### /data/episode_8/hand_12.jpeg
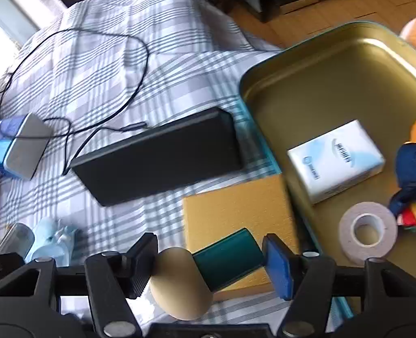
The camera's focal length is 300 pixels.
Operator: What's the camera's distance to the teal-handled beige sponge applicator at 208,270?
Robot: Around 4.9 in.
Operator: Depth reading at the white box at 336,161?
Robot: Around 9.8 in.
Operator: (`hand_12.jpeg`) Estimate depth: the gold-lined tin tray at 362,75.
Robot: Around 12.2 in.
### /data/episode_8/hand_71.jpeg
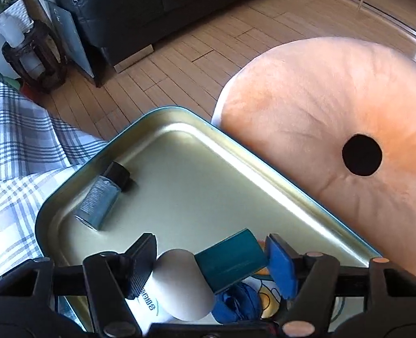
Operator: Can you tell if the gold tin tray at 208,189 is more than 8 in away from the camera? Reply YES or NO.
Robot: YES.
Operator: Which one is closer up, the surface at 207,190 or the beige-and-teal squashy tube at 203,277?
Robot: The beige-and-teal squashy tube at 203,277.
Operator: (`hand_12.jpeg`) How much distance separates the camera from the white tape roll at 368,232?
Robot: Around 8.6 in.
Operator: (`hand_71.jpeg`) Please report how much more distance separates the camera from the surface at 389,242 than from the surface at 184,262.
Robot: Around 4.1 in.
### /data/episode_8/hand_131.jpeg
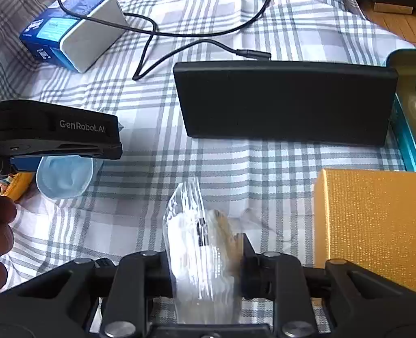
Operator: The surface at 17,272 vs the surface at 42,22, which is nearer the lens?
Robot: The surface at 17,272.
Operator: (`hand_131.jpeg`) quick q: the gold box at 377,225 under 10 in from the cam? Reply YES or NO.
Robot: YES.
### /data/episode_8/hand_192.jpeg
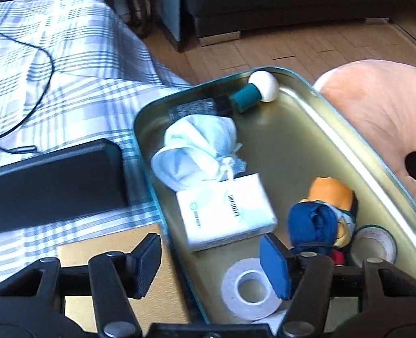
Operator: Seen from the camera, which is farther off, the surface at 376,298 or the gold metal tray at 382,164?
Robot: The gold metal tray at 382,164.
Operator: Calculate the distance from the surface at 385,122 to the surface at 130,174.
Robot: Around 12.2 in.
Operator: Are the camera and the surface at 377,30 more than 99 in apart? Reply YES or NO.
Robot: NO.
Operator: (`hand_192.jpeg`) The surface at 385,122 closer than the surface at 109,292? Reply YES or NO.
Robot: NO.
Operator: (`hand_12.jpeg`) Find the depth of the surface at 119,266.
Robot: Around 3.9 in.
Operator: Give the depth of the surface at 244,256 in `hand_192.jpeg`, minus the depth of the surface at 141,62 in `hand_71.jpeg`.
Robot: -31.0 in.
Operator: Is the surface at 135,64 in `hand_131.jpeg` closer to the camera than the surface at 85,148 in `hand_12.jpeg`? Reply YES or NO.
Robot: YES.
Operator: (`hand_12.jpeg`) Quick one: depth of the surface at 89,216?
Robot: Around 13.4 in.
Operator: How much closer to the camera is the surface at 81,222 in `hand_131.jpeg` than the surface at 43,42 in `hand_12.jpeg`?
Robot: 14.8 in.
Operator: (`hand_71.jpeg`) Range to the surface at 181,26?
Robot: Around 40.8 in.
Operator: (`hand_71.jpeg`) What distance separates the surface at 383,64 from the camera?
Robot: Around 12.6 in.
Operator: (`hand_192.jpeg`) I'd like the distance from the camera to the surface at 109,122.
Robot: Around 13.4 in.
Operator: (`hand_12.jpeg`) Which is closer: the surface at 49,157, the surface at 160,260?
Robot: The surface at 160,260.
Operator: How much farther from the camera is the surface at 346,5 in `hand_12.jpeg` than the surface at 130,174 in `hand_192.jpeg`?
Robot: 24.4 in.
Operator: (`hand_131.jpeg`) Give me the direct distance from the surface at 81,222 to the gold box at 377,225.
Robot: Around 9.2 in.
